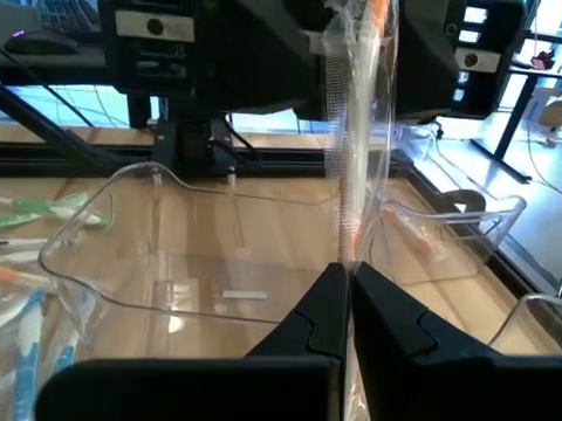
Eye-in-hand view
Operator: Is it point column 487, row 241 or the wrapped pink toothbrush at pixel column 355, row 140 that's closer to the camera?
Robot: the wrapped pink toothbrush at pixel column 355, row 140
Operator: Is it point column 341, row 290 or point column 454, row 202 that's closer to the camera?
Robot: point column 341, row 290
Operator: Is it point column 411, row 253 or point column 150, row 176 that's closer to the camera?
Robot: point column 411, row 253
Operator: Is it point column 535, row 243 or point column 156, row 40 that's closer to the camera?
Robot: point column 156, row 40
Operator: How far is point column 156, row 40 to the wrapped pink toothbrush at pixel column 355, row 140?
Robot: 9.5 centimetres
